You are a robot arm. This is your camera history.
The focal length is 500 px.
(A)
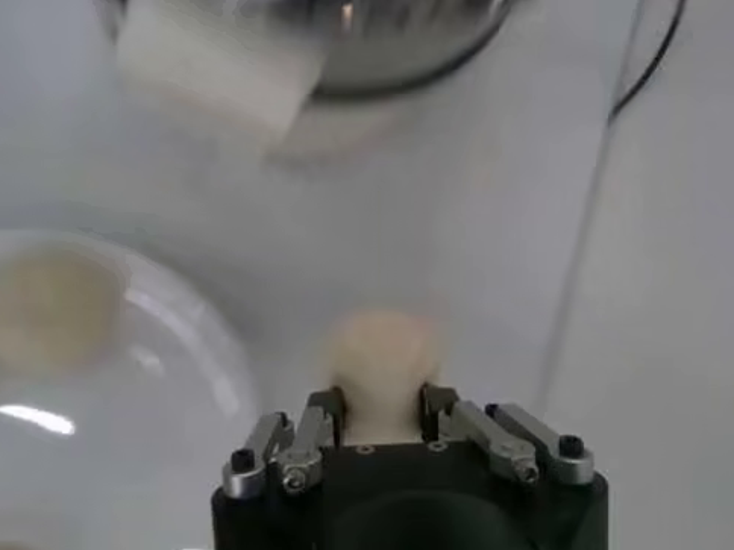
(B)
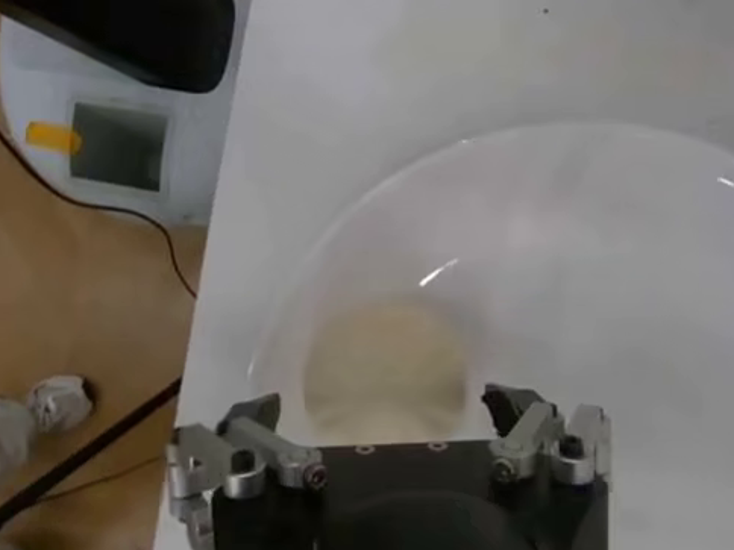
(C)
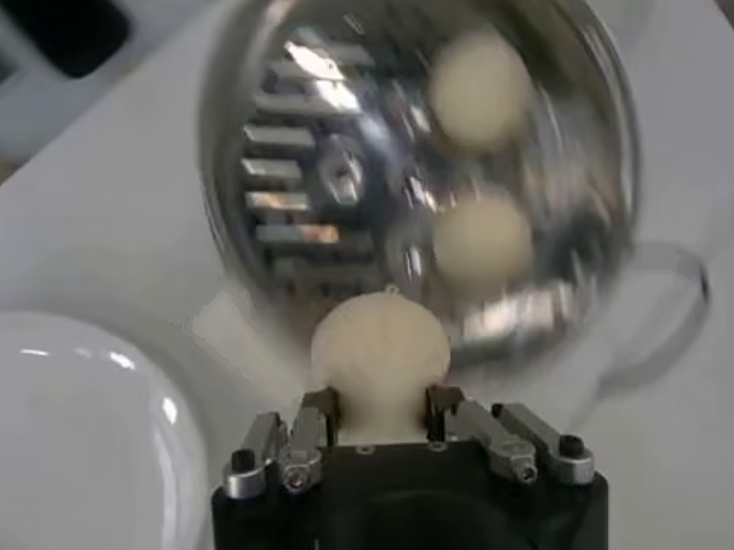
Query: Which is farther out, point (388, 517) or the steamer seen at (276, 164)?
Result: the steamer seen at (276, 164)
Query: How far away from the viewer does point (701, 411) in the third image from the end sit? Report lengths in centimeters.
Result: approx. 56.1 centimeters
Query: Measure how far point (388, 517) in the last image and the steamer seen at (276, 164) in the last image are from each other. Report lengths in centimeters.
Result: approx. 27.8 centimeters
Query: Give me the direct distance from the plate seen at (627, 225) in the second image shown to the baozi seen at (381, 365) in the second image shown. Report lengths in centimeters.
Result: approx. 13.9 centimeters
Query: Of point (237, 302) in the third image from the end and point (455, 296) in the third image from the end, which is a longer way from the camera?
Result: point (455, 296) in the third image from the end
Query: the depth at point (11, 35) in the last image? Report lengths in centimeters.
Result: approx. 85.3 centimeters
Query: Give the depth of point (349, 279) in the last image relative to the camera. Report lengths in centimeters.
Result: approx. 37.0 centimeters
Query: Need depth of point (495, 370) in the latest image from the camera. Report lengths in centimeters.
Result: approx. 35.1 centimeters
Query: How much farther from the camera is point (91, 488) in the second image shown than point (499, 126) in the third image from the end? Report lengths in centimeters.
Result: 52.2 centimeters
